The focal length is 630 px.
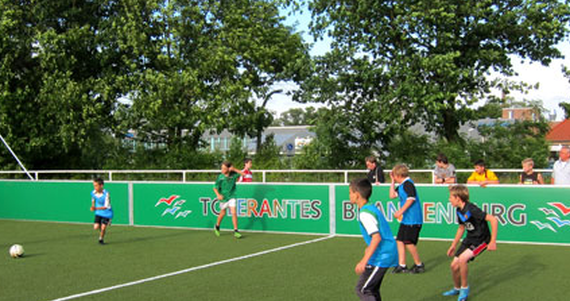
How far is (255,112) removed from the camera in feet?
99.9

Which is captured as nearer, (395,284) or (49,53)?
(395,284)

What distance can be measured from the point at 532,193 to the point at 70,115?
2106 cm

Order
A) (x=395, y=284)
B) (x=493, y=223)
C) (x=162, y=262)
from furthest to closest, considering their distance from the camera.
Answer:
(x=162, y=262) → (x=395, y=284) → (x=493, y=223)

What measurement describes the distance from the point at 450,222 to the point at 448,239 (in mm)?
370

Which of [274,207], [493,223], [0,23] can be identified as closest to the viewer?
[493,223]

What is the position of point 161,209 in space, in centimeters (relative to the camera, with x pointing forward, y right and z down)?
(1655, -325, 156)

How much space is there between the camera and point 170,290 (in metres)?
8.42

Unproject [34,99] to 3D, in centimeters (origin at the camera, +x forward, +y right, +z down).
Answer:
(2843, -1124, -229)

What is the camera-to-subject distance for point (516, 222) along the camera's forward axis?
42.0 ft

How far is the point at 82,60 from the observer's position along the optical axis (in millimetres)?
30307

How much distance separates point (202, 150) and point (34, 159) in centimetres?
818

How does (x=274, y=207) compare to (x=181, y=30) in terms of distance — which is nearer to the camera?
(x=274, y=207)

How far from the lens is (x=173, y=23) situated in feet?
98.0

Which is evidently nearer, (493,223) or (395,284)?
(493,223)

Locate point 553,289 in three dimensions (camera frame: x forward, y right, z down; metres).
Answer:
(8.25, 3.50, 1.81)

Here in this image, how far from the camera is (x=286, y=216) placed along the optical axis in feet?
49.0

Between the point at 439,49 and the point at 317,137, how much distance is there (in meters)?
6.26

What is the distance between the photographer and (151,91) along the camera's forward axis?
29.5 metres

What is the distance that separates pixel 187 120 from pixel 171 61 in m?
3.13

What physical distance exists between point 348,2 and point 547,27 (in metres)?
7.61

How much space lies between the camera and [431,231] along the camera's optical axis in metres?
13.5

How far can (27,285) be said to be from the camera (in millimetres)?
8944
